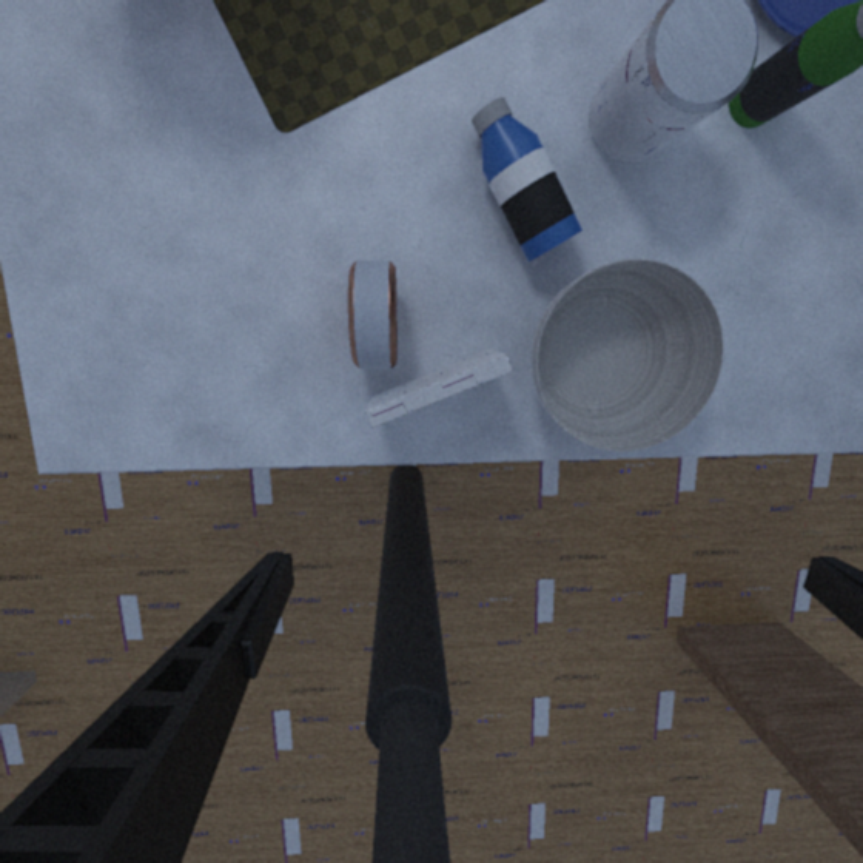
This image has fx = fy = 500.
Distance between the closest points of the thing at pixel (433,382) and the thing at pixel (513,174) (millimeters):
79
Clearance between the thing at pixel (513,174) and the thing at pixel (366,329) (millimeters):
101
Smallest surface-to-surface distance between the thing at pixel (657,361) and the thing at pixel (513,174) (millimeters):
30
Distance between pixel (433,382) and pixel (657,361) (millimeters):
219
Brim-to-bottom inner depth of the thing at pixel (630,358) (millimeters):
73
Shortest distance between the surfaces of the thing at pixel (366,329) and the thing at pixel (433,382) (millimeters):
19
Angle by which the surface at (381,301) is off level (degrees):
13
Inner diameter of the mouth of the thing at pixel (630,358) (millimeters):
147
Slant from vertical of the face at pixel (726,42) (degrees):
90
